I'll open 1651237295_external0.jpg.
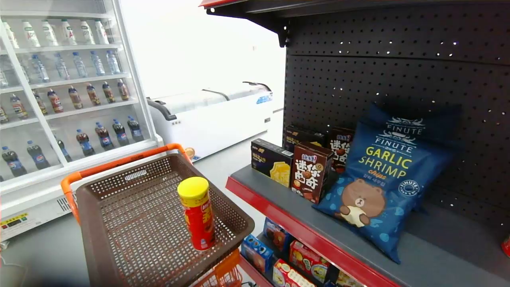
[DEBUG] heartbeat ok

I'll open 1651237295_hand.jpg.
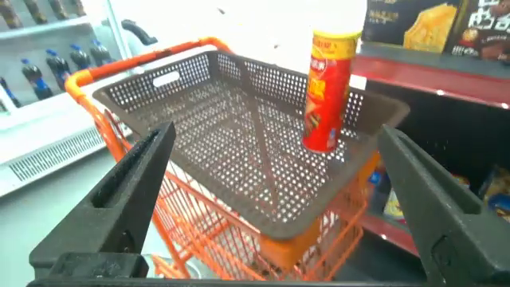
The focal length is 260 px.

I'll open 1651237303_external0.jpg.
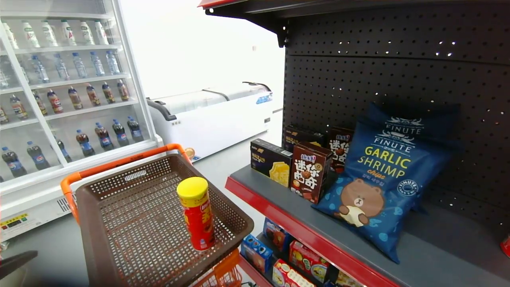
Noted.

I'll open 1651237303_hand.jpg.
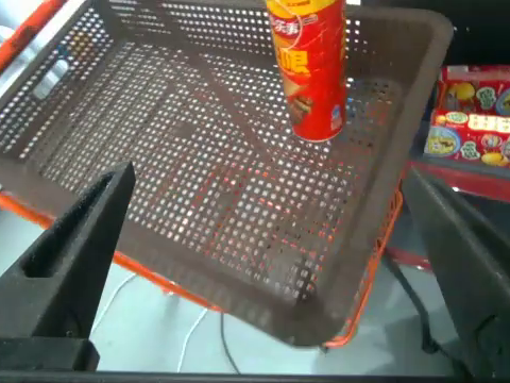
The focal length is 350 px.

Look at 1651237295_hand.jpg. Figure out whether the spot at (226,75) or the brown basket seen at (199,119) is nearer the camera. brown basket seen at (199,119)
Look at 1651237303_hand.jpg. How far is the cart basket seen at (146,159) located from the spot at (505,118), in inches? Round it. 23
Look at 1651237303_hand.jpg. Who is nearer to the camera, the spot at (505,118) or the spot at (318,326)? spot at (318,326)
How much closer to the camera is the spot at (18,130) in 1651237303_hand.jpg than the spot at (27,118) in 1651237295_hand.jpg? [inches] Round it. 33
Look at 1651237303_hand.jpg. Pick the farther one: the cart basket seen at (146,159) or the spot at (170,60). spot at (170,60)
